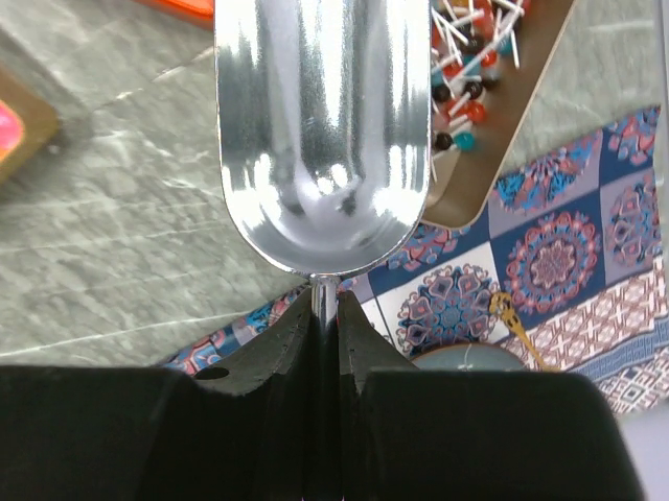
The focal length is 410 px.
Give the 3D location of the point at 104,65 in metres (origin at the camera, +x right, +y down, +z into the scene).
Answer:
(-0.145, -0.112, 0.248)

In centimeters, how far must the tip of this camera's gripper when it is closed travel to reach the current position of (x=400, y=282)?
21.6

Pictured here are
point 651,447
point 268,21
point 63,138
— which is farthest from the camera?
point 651,447

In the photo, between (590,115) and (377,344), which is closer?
(377,344)

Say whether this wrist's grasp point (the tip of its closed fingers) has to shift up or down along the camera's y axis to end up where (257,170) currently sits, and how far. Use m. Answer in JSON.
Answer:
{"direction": "up", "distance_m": 0.039}

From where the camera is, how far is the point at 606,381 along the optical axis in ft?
1.611

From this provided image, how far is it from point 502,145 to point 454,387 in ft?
0.929

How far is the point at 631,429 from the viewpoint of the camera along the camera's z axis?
565 millimetres

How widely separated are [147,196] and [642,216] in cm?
44.9

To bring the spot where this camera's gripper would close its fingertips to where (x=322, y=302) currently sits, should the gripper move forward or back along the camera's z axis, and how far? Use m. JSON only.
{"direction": "back", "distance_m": 0.032}

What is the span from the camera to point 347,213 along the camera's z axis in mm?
110

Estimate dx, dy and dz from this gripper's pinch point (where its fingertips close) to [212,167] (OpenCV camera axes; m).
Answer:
(-0.085, -0.075, 0.137)

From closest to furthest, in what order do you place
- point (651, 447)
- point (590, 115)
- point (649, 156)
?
point (590, 115) < point (649, 156) < point (651, 447)

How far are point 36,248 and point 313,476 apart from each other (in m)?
0.277

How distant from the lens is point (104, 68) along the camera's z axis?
24.8cm

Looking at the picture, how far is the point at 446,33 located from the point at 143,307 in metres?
0.292

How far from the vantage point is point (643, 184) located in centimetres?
38.7

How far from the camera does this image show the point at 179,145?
27.5 cm

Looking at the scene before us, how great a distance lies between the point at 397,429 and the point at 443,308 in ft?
1.201

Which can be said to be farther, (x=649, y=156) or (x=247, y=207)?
(x=649, y=156)

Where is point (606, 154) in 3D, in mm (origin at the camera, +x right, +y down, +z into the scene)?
(234, -83, 360)

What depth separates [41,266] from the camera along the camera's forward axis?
280mm

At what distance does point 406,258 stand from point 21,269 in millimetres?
280

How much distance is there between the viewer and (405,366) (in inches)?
3.07

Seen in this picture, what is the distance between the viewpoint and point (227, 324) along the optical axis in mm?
333

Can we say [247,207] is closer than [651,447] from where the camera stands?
Yes

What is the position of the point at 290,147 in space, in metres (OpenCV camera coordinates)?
(-0.014, -0.026, 0.108)
